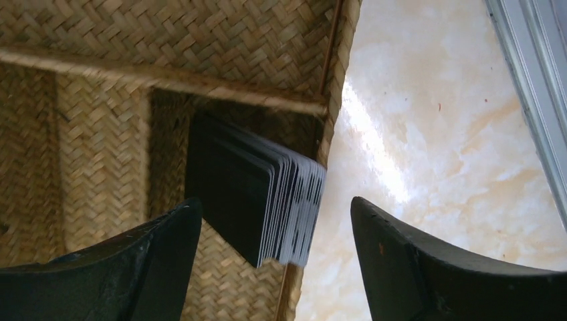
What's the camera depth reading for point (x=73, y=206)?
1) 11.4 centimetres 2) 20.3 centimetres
2
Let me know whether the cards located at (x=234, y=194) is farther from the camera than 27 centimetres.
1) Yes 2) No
2
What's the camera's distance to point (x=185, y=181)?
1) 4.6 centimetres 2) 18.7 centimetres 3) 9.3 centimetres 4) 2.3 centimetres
2
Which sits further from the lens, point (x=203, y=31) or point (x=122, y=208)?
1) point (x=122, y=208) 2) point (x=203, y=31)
1
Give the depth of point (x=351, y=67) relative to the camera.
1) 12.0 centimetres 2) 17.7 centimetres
2
